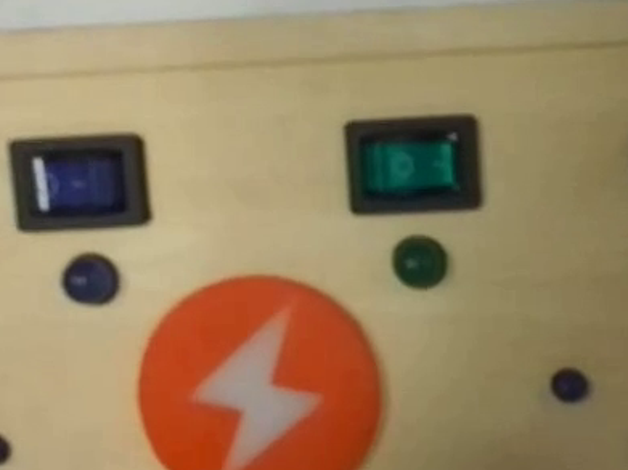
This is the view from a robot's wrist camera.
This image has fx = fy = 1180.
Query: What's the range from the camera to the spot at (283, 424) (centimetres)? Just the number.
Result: 20.5
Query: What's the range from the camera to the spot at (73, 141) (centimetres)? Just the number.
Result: 20.8
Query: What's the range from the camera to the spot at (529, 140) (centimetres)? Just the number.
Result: 19.2
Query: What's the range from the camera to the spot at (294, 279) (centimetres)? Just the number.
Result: 20.5
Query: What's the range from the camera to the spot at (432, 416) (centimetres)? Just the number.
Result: 20.1
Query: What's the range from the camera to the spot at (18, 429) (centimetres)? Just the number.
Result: 21.8
